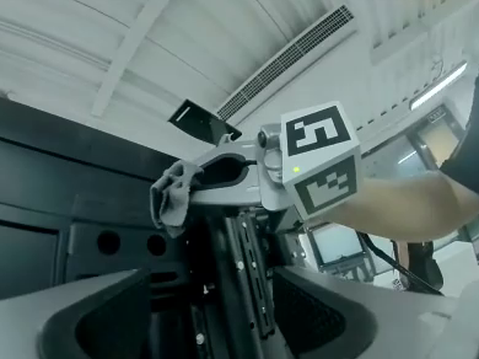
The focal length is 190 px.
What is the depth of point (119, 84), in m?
1.41
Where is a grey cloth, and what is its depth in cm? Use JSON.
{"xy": [171, 192], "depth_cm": 18.0}
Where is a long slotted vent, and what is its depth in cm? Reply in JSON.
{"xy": [258, 82], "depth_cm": 140.5}
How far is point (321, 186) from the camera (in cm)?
14.2
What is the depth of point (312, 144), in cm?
14.3
